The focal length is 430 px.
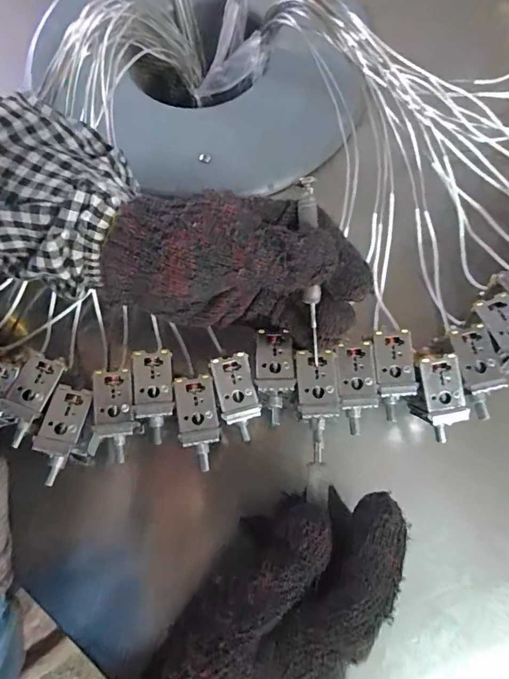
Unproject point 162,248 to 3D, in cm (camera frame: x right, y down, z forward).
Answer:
(-4.6, -4.6, 21.4)

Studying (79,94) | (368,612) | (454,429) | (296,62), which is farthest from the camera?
(454,429)

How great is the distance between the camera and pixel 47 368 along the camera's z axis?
0.822ft

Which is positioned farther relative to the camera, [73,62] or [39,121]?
[73,62]

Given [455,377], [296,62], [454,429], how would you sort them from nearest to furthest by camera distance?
1. [455,377]
2. [296,62]
3. [454,429]

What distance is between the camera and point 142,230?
0.219m

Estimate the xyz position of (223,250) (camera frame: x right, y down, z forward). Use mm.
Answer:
(-15, -44, 210)

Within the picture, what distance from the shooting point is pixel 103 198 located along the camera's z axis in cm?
22.5

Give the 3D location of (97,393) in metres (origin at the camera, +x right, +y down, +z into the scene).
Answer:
(-0.090, 0.031, 0.245)

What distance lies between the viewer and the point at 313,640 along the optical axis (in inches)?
7.03

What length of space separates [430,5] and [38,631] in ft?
2.423

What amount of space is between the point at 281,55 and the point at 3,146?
239mm

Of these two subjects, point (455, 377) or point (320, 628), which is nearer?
point (320, 628)

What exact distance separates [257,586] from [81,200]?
8.17 inches

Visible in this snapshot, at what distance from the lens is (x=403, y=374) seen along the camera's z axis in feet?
0.804

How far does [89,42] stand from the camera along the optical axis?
28.1 centimetres

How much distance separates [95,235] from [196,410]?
11.0cm

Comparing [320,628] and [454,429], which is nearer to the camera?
[320,628]

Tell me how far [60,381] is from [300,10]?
281 mm

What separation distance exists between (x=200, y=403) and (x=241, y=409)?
0.024m

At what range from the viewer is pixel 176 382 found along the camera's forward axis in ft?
0.802

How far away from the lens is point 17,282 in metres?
0.328

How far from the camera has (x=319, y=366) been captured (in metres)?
0.241
